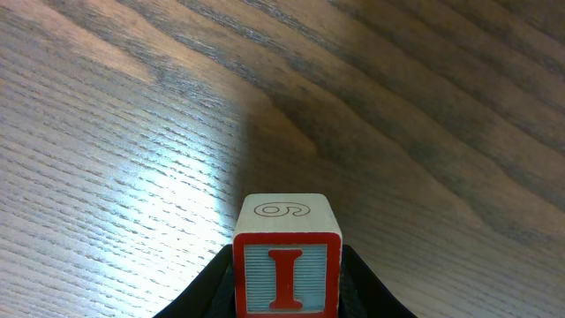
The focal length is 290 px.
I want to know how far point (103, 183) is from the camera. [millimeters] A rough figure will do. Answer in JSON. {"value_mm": 103}
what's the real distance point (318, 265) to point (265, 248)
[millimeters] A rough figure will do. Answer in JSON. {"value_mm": 16}
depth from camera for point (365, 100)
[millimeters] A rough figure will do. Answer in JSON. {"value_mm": 101}
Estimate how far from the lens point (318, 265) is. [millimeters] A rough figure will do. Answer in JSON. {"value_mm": 82}
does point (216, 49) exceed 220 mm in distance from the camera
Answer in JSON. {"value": false}
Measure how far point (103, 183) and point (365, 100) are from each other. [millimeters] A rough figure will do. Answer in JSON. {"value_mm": 99}
